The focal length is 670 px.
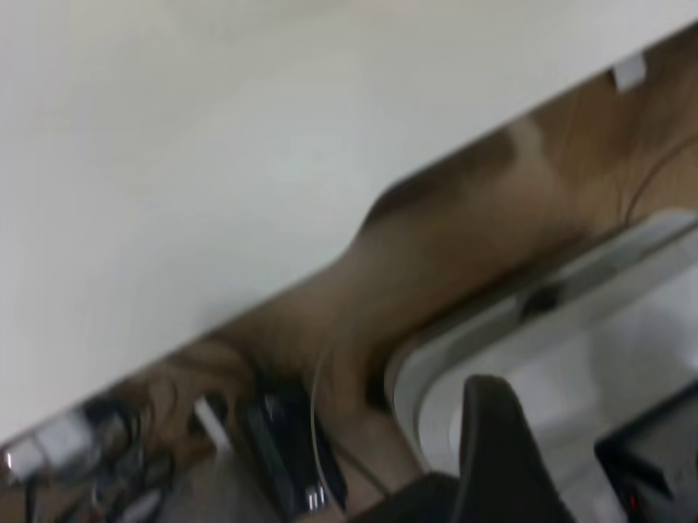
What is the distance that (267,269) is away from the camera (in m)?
0.410

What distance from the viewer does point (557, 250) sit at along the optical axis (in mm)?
1380

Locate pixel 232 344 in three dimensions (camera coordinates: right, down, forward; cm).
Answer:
(-23.8, 14.5, 128.6)

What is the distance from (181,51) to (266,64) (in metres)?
0.051

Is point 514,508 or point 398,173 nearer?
point 514,508

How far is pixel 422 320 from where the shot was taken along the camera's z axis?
1.342 m

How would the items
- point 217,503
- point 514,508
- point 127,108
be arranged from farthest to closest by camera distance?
point 217,503
point 127,108
point 514,508

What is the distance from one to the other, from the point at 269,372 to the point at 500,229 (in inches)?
21.39

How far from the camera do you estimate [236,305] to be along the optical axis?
408mm

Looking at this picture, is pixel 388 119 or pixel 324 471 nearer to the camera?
pixel 388 119

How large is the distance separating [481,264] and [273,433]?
529 millimetres

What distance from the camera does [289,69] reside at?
0.410 m

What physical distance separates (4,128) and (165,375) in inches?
36.63

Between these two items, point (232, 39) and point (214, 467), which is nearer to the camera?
point (232, 39)

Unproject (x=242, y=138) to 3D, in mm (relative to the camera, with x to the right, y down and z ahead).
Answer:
(-69, -80, 408)

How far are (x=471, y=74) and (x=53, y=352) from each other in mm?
304

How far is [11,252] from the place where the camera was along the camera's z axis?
1.296 feet

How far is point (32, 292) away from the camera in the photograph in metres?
0.396

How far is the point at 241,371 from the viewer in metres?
1.289

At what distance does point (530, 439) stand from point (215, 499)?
116.7 centimetres

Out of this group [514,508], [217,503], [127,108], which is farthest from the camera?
[217,503]

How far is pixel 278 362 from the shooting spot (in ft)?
4.266

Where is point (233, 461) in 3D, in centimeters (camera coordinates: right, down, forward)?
(-22.6, 35.5, 123.9)
